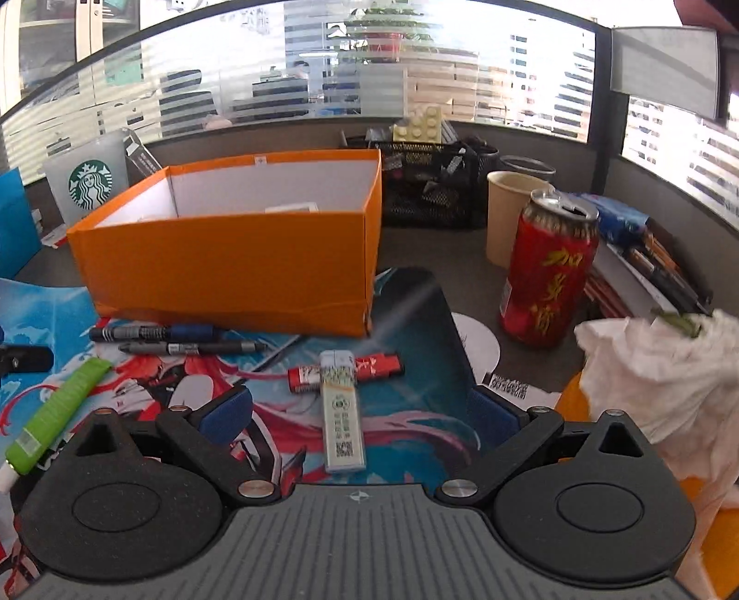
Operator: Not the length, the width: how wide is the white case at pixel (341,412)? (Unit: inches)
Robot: Probably around 0.9 in.
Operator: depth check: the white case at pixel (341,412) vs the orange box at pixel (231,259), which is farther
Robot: The farther one is the orange box.
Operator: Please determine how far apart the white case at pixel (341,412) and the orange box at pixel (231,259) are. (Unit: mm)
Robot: Just about 131 mm.
